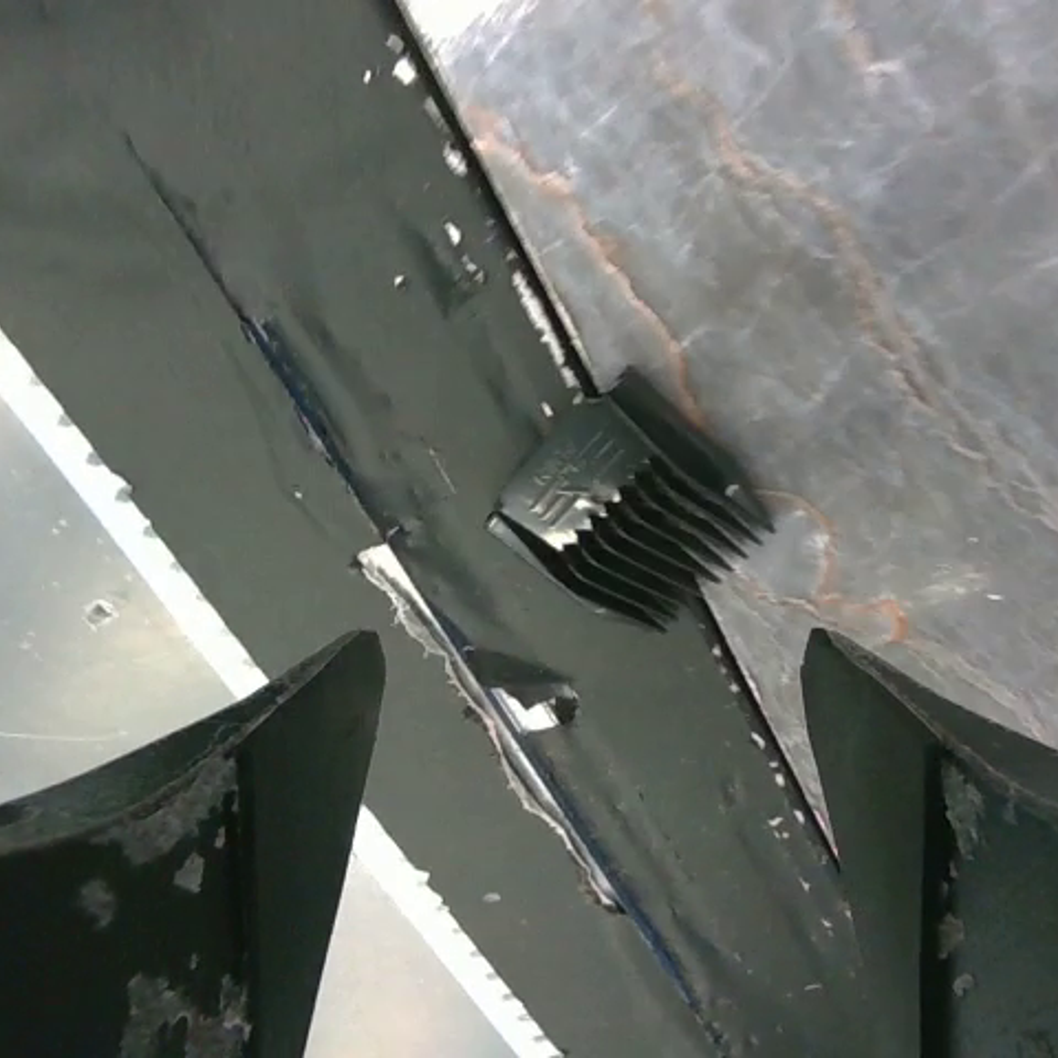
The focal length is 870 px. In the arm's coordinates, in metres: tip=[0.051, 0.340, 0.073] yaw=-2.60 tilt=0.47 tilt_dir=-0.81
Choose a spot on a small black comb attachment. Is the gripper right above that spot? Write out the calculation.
Small black comb attachment: at (631, 505)
Spot straight below the gripper: (619, 531)
Error right in the picture ≈ 0.002 m
Error up in the picture ≈ 0.006 m
Picture right, in the arm's axes = (cos(yaw), sin(yaw)) = (cos(-2.60), sin(-2.60)) = (-0.857, -0.516)
Picture up, in the arm's axes = (-sin(yaw), cos(yaw)) = (0.516, -0.857)
Move = error right · picture right + error up · picture up = 0.002 · (-0.857, -0.516) + 0.006 · (0.516, -0.857) = (0.001, -0.006) m
Target = tip + move = (0.051, 0.340) + (0.001, -0.006) = (0.052, 0.334) m
Distance to move = √(0.001² + (-0.006)²) = 0.006 m
Lined up (within 0.02 m)? 0.006 < 0.02, so yes
